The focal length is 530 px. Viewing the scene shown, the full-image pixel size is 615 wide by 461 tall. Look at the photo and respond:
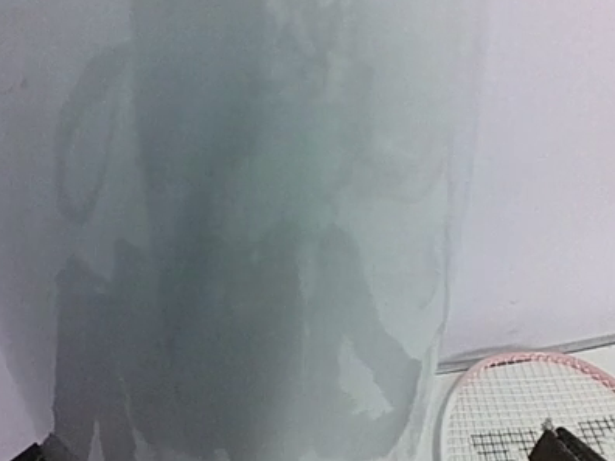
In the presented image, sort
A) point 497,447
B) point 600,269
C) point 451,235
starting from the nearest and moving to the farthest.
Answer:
1. point 497,447
2. point 451,235
3. point 600,269

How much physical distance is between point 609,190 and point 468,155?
0.502ft

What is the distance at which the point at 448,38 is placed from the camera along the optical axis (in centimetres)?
33.4

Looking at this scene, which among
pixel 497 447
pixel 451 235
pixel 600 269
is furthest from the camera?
pixel 600 269

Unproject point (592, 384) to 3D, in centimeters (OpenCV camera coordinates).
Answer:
(25.3, 14.0, 41.4)

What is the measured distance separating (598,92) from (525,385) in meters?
0.254

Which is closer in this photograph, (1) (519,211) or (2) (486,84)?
(2) (486,84)

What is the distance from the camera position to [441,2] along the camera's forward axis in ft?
1.050

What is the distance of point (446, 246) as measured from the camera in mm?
416

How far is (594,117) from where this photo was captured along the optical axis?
38.4 centimetres

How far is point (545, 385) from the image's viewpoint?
0.415 metres

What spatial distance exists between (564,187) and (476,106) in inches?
4.57

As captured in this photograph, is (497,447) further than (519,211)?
No

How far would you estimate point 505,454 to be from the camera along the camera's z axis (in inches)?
13.89

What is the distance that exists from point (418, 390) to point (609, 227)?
0.755 ft

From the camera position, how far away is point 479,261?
0.429 meters

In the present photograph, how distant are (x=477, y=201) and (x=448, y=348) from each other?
0.480 feet

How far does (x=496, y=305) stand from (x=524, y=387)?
7.9cm

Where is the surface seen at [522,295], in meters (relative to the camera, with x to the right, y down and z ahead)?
(0.195, 0.061, 0.453)

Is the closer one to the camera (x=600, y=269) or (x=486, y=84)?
(x=486, y=84)

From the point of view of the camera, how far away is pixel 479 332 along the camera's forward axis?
0.465 meters

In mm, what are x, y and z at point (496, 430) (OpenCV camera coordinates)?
(145, 157, 374)

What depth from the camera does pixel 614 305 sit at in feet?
1.579
